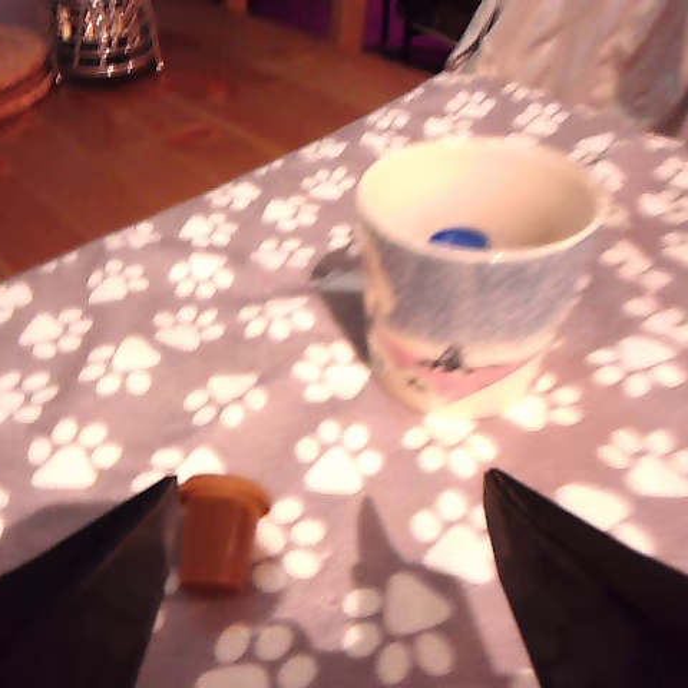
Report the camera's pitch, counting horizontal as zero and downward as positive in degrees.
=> 41
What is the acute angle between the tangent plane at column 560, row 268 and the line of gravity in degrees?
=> 3
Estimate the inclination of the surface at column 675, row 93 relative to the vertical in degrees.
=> 0
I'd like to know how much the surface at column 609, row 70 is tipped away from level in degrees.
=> 81
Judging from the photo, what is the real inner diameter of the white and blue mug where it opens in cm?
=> 7.7
